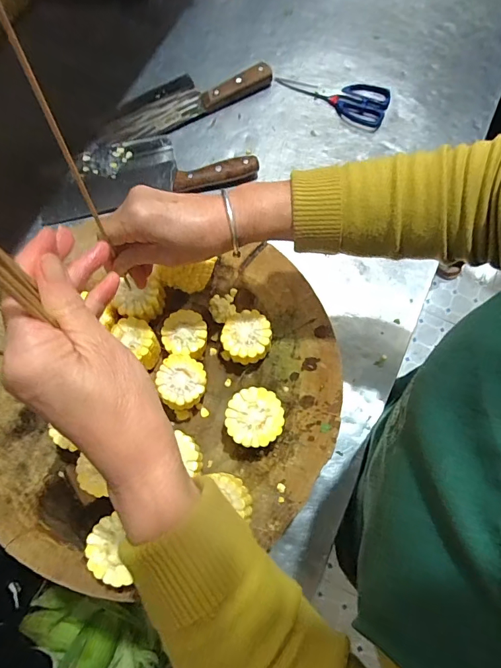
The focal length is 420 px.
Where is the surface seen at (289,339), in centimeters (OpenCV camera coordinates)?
(4.4, 0.6, 46.6)

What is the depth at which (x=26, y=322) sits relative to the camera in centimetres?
20.6

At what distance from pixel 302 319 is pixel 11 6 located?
66.2 centimetres

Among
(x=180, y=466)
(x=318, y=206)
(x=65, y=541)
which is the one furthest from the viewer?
(x=65, y=541)

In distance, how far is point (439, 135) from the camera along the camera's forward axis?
2.129 ft

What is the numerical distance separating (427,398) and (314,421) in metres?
0.207

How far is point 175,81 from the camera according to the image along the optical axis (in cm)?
66.5

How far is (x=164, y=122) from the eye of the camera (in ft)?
2.093

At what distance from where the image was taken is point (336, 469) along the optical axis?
19.72 inches

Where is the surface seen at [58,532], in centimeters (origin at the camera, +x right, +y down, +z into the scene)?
(-19.0, 19.6, 41.1)

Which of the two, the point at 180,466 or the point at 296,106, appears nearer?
the point at 180,466

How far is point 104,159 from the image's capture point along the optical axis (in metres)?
0.623

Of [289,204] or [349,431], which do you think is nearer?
[289,204]

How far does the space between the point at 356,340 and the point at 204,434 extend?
9.47 inches

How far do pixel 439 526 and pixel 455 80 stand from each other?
741 mm

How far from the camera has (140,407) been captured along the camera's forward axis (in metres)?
0.217

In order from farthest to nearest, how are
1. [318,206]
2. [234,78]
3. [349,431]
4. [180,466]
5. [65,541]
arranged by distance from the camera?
[234,78] → [349,431] → [65,541] → [318,206] → [180,466]

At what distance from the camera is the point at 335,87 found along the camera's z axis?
0.670 m

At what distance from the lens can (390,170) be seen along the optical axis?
32.4 cm

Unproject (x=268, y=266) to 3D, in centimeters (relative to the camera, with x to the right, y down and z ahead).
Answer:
(2.0, -7.8, 48.5)

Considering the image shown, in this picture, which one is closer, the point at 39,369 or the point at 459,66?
the point at 39,369

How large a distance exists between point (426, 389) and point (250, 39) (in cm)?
69.6

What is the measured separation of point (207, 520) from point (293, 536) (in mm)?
300
